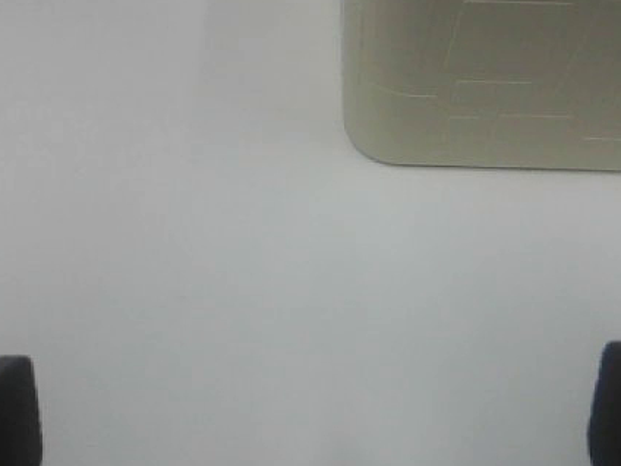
What depth would a depth sensor at the camera report for the spot at pixel (382, 75)? Answer in inches. Answer in a sentence. -> In camera coordinates, the spot at pixel (382, 75) has a depth of 14.0 inches.
Judging from the image, how far is the spot at pixel (507, 447) from the spot at pixel (262, 194)? Answer in inches. Answer in a sentence. -> Going straight from the spot at pixel (507, 447) to the spot at pixel (262, 194) covers 7.1 inches.
How far from the camera would you say the spot at pixel (387, 456) is? Answer in inches. Answer in a sentence. -> The camera depth at the spot at pixel (387, 456) is 13.2 inches.
How far is the spot at pixel (507, 447) from where the picture was taken? Answer in inches. Answer in a sentence. -> The distance between the camera and the spot at pixel (507, 447) comes out to 13.3 inches.
